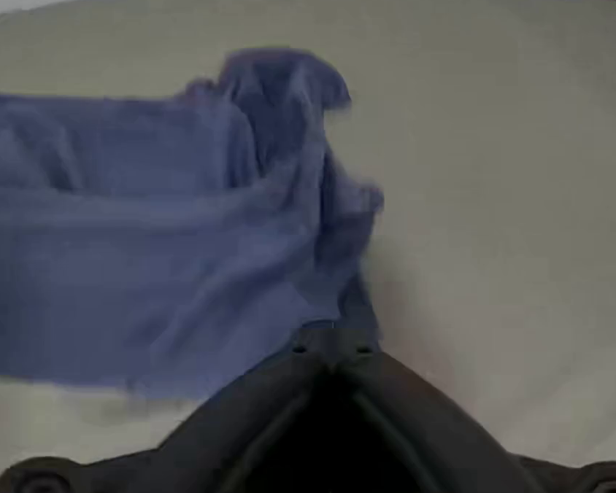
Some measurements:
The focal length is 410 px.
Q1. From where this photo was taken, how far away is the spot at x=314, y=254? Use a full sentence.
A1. The estimated depth of the spot at x=314, y=254 from the camera is 0.217 meters.

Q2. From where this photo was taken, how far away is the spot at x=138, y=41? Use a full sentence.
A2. The estimated depth of the spot at x=138, y=41 from the camera is 0.520 meters.

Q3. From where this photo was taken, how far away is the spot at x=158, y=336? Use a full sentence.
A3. The estimated depth of the spot at x=158, y=336 from the camera is 0.207 meters.

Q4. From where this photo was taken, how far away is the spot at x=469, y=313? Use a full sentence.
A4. The estimated depth of the spot at x=469, y=313 from the camera is 0.233 meters.

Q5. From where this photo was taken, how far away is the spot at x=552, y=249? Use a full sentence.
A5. The estimated depth of the spot at x=552, y=249 from the camera is 0.251 meters.

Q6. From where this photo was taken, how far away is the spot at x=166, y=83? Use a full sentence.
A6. The estimated depth of the spot at x=166, y=83 from the camera is 0.423 meters.

